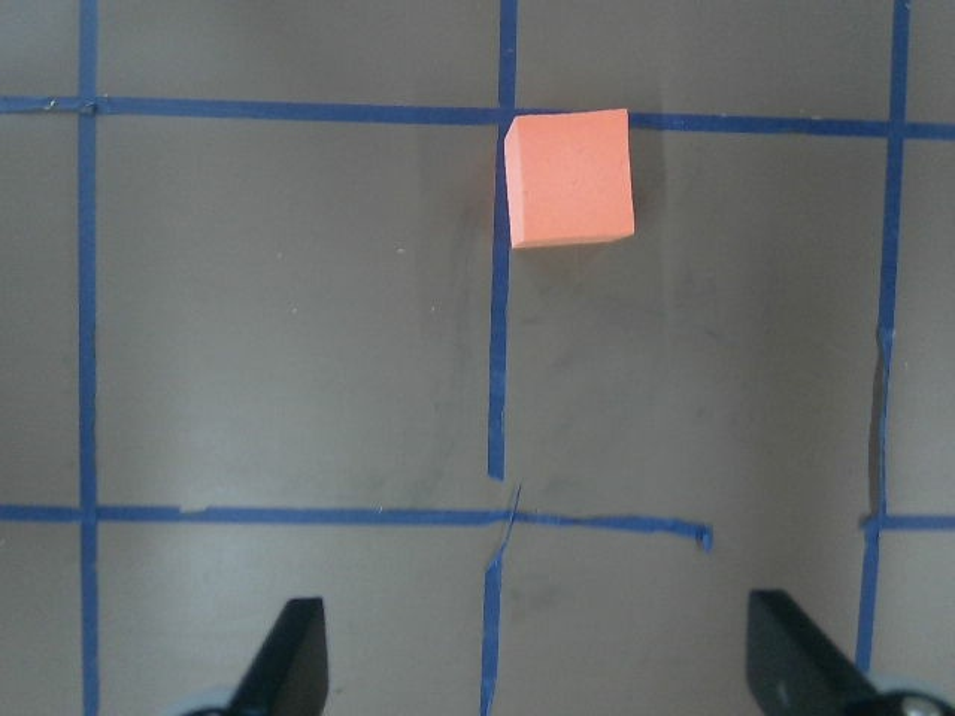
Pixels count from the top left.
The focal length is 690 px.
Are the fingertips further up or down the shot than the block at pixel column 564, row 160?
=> Down
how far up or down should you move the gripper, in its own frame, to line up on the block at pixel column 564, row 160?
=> Up: 13.9 cm
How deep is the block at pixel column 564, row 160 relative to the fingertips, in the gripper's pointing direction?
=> Approx. 20.6 cm
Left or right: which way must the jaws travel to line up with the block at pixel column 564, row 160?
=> Right
